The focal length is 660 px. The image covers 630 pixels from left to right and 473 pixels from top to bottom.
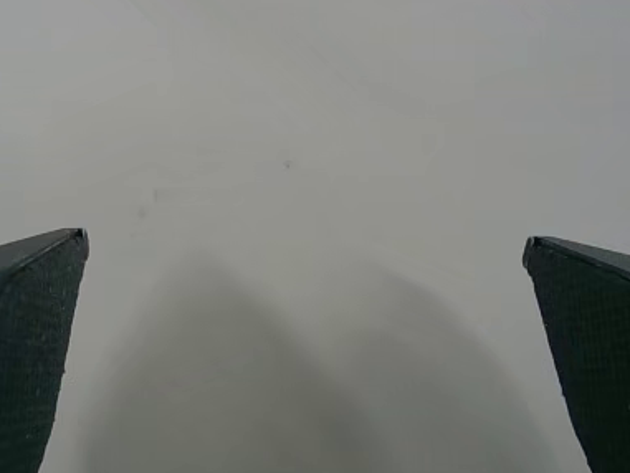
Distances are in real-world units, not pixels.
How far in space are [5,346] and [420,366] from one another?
0.067 m

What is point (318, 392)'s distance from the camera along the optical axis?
0.355ft

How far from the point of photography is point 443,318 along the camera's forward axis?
0.380 feet

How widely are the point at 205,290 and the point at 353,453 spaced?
41mm

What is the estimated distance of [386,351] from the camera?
11.3cm

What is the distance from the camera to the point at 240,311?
11.9 cm

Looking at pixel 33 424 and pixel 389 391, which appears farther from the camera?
pixel 389 391

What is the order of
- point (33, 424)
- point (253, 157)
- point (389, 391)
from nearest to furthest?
point (33, 424)
point (389, 391)
point (253, 157)

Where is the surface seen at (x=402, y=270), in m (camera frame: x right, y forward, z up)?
(0.016, 0.124, -0.006)

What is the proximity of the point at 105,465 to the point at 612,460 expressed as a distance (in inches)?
2.64

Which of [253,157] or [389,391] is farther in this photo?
[253,157]

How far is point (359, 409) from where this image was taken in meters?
0.106

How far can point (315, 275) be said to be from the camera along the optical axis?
0.409 feet

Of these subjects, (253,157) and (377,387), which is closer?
(377,387)

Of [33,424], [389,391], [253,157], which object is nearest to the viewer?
[33,424]

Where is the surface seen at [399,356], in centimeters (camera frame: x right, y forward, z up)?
(1.4, 11.2, -2.0)

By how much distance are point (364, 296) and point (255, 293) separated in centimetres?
2.0

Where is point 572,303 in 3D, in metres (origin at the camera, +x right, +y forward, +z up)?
(0.034, 0.090, -0.009)

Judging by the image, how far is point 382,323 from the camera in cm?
11.7

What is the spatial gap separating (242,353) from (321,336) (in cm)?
1.4

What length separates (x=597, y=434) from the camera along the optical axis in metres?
0.084

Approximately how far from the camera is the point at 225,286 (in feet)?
0.401
